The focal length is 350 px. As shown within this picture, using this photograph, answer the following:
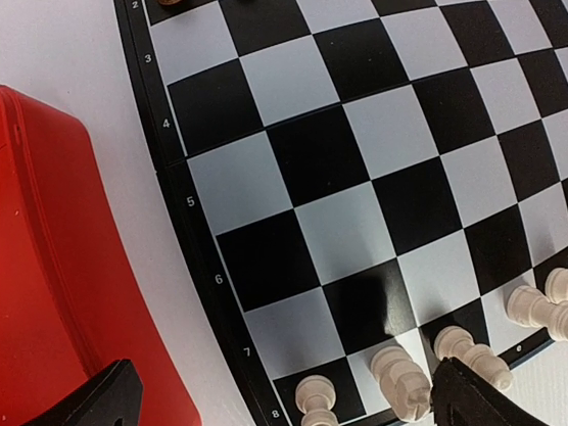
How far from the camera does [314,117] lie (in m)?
0.131

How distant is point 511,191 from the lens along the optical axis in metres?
0.131

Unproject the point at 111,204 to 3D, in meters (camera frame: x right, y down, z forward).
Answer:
(-0.078, -0.003, 0.146)

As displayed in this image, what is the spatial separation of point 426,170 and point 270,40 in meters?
0.082

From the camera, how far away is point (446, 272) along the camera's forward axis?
0.131 metres

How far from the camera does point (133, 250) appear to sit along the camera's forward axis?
146 mm

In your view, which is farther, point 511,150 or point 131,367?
point 511,150

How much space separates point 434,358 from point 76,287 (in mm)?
141

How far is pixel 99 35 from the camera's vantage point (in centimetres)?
14.6

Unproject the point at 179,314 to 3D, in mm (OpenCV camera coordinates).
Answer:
(-46, 45, 146)

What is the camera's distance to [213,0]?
0.130 m

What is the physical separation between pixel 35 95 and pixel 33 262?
8.8 cm

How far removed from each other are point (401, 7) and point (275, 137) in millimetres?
83

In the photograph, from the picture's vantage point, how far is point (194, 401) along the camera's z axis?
14.7 centimetres

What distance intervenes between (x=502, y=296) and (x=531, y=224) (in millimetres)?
36

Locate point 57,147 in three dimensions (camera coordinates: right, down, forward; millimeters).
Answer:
(-88, -25, 114)

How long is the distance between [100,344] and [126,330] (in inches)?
0.76

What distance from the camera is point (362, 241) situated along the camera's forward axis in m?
0.131

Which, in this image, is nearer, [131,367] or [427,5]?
[131,367]

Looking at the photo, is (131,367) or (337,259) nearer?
(131,367)

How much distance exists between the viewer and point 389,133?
5.14 inches
